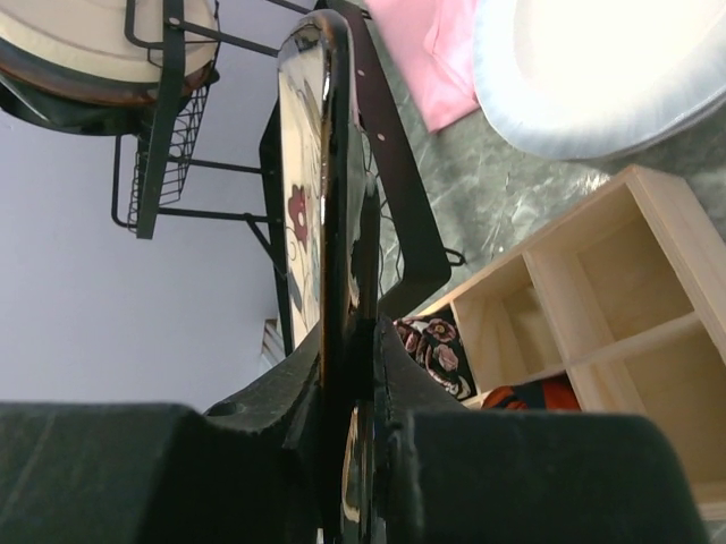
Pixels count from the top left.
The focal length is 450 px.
Question: Which has the lower depth value, pixel (x=553, y=346) or pixel (x=96, y=179)?
Answer: Pixel (x=553, y=346) is in front.

Question: Estimate the extra distance from the camera to pixel (x=413, y=133) compared with pixel (x=666, y=188). (in inches)
Answer: It's 9.7 in farther away.

Question: From the camera, how far is pixel (x=607, y=86)? (in inches)
Answer: 10.4 in or so.

